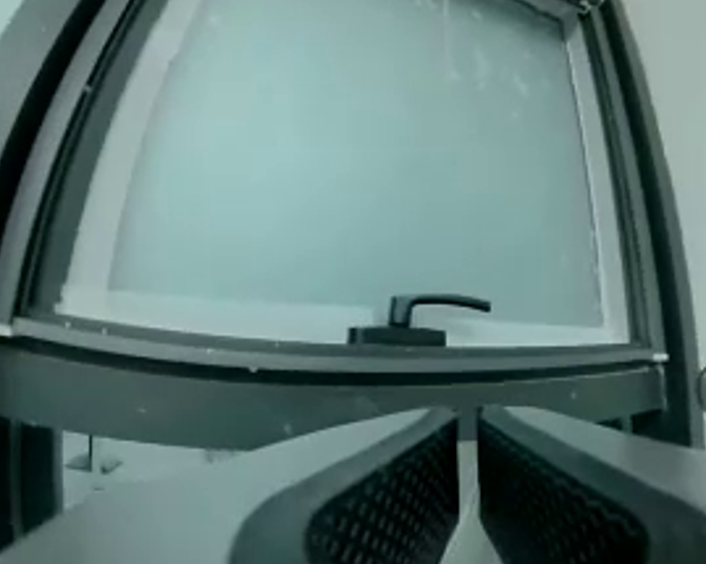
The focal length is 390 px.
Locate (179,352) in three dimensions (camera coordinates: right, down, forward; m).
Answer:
(-0.159, 0.066, 0.371)

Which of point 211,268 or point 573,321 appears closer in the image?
point 211,268

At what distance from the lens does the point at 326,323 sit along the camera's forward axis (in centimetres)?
48.5

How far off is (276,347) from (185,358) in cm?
8.4

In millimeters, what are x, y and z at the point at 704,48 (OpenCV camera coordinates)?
(573, -391, 420)

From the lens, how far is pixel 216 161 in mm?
489

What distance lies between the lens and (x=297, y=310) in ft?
1.579

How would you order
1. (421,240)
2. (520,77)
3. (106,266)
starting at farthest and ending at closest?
(520,77), (421,240), (106,266)

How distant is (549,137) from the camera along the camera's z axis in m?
0.615

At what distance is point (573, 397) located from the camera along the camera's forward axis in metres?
0.452

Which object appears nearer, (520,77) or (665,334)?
(665,334)

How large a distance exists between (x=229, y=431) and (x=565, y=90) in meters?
0.796

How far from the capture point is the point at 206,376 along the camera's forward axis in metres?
0.379

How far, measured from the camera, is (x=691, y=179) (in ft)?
1.546

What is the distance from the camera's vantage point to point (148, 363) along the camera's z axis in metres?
0.370

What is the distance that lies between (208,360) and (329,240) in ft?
0.680

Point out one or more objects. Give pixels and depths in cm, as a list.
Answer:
- handle (402,310): 45.9 cm

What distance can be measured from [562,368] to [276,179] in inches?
17.25
